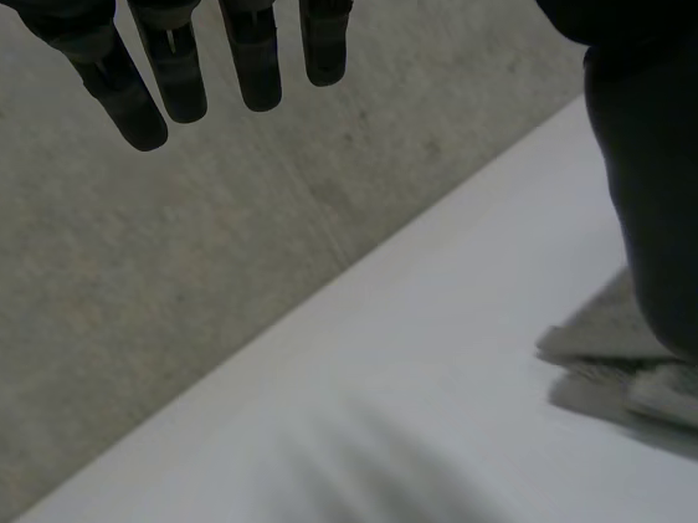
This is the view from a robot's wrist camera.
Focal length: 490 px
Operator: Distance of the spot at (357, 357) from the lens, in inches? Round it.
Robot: Close to 17in.
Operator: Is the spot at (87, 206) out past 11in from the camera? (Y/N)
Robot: Y
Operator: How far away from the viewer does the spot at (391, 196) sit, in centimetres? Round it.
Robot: About 71cm.
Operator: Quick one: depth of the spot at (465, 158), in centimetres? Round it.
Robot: The spot at (465, 158) sits about 76cm away.
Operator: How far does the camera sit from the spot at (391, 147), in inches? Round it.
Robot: Looks like 28in.
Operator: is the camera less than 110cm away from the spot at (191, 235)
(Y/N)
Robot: Y
